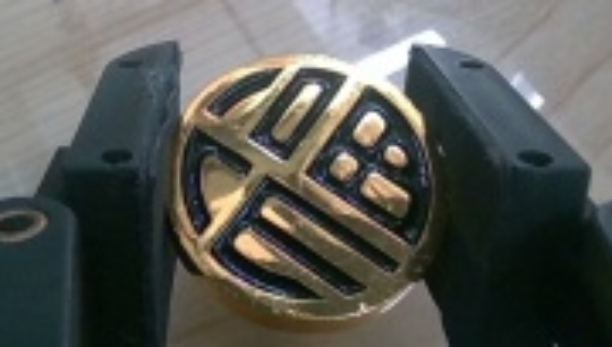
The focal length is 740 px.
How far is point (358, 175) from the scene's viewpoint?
0.296ft

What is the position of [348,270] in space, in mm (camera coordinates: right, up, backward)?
(4, -11, -86)

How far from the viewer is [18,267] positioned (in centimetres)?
6.4

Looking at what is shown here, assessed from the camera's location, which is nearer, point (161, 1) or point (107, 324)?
point (107, 324)

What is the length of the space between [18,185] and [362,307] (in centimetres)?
7.2

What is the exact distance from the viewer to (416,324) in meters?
0.123

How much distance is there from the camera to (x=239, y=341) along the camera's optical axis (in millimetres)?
119

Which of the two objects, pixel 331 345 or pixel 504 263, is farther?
pixel 331 345

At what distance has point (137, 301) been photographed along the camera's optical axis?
77 millimetres

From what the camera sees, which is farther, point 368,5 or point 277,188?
point 368,5

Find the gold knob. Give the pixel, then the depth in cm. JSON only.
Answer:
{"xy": [304, 192], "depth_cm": 8.8}

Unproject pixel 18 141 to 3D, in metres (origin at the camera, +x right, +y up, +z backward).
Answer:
(-0.052, 0.006, -0.130)

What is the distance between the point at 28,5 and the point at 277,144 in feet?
0.259

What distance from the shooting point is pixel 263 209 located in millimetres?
86

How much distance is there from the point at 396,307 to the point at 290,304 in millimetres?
43

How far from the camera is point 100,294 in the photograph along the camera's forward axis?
77 mm

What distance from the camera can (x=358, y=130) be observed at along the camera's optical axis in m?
0.093

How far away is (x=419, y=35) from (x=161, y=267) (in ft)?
0.271
